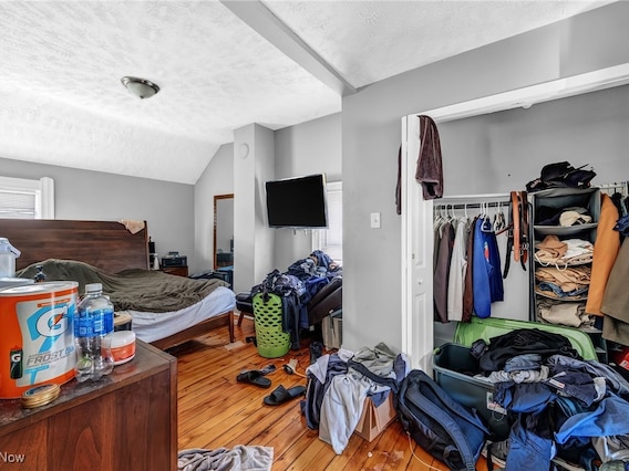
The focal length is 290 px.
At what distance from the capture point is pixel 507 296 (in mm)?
2322

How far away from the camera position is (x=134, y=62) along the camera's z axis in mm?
2343

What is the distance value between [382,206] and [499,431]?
5.26ft

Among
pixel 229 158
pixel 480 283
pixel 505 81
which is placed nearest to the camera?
pixel 505 81

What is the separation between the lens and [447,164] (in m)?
2.68

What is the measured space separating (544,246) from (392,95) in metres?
1.57

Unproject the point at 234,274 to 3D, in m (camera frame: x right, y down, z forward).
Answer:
(-1.11, 0.54, 4.04)

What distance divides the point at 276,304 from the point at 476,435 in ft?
5.82

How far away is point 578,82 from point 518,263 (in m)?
1.28

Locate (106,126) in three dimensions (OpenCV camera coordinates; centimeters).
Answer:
(-262, -138, 371)

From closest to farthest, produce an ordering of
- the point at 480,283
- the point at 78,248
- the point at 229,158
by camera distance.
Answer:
the point at 480,283, the point at 78,248, the point at 229,158

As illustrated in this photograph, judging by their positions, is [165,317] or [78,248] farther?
[78,248]

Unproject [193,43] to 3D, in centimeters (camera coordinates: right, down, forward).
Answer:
(-88, -139, 213)

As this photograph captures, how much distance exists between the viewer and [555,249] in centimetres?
202

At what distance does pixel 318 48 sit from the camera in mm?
1925

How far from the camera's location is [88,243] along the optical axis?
12.6ft

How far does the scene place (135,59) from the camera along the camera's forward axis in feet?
7.54

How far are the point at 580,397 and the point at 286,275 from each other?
7.59 ft

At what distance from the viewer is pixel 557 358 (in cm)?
160

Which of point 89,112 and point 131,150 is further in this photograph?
point 131,150

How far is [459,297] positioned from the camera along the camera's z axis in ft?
7.40

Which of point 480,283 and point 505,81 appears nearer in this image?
point 505,81

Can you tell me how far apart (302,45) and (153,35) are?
107cm
